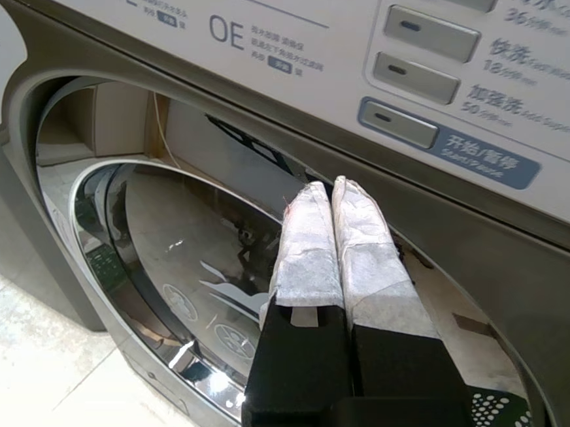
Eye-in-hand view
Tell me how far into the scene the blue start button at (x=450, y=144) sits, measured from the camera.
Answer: Maybe 15 cm.
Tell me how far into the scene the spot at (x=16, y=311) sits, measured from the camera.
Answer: Maybe 103 cm.
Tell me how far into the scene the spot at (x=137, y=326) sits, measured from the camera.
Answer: Maybe 59 cm.
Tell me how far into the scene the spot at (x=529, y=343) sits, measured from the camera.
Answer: Maybe 21 cm.
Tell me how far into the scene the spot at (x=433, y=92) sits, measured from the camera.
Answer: Maybe 14 cm.
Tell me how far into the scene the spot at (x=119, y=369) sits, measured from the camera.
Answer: Maybe 96 cm.
